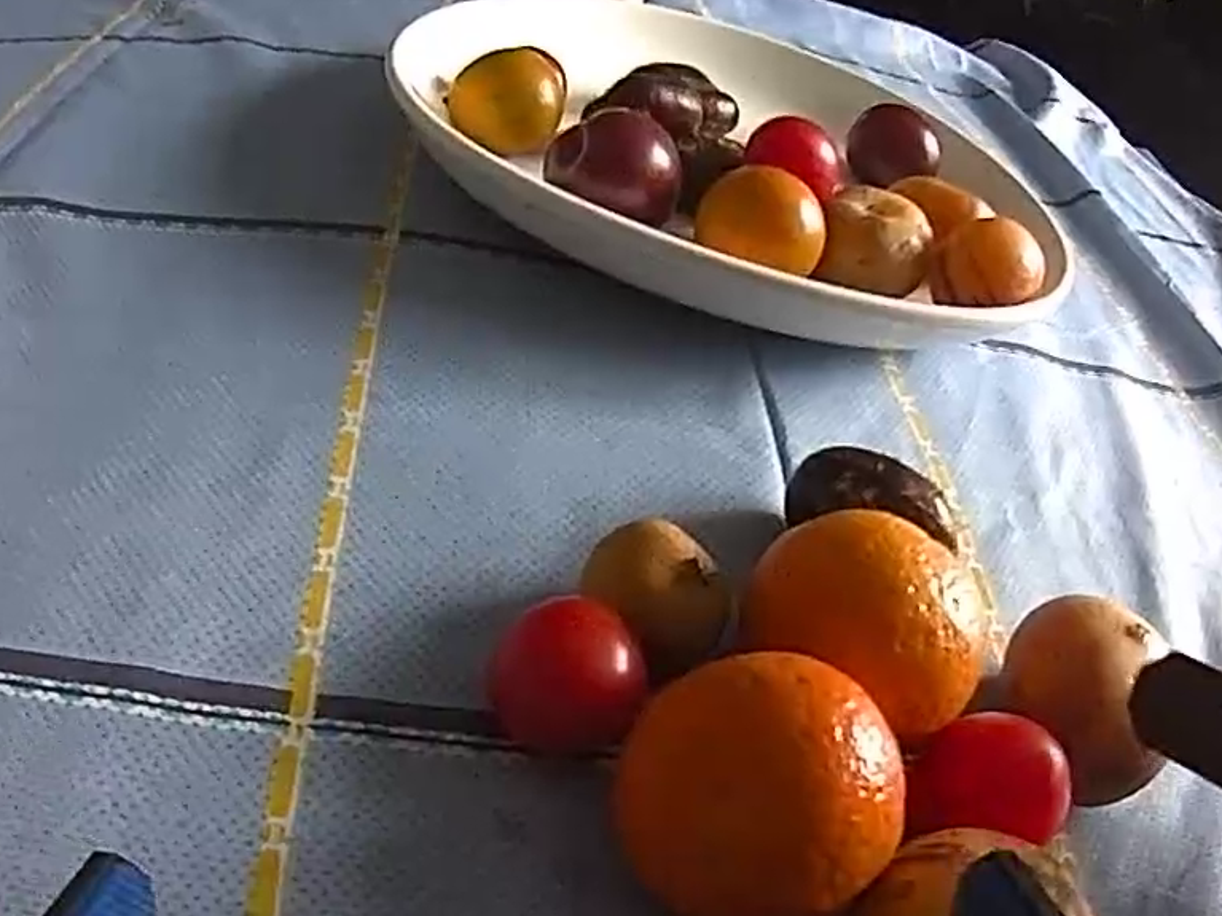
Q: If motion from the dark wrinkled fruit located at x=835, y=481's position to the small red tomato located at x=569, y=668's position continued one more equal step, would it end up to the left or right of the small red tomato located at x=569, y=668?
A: Left
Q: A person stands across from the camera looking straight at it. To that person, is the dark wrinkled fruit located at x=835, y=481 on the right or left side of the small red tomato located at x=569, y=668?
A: Left
